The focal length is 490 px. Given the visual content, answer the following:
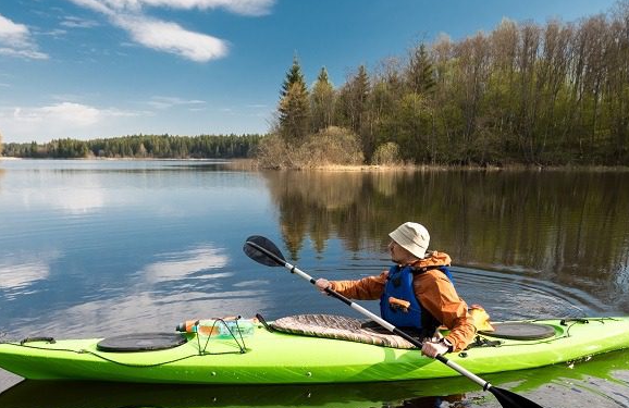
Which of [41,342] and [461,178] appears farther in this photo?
[461,178]

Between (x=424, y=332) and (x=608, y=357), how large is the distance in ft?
8.18

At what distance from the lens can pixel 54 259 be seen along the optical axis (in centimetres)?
1039

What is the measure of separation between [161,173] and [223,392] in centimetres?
5232

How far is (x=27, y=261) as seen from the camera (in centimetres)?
1014

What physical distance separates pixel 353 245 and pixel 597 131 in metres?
42.0

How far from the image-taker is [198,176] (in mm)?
44740

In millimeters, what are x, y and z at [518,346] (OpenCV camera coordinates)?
(2321, 1655, 5628)

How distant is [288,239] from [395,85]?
42646 mm

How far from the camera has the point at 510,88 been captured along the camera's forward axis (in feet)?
164

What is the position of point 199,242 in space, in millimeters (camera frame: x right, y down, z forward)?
(-3128, 1056, 12853)

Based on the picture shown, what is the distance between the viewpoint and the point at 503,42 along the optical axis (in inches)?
1934

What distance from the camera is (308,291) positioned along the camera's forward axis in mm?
8548

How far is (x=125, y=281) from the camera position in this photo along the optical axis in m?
8.85

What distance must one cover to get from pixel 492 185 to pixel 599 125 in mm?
22380

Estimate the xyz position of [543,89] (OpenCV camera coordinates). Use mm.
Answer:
(21307, -10450, 48943)

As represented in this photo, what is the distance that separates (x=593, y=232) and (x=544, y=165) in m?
37.1

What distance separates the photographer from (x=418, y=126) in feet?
164

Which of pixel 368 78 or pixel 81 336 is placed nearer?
pixel 81 336

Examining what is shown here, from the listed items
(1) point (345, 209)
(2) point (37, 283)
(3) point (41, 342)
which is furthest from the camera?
(1) point (345, 209)

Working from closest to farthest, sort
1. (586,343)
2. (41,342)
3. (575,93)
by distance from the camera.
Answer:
(41,342), (586,343), (575,93)

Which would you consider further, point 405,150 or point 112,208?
point 405,150

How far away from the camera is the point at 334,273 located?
32.1 ft
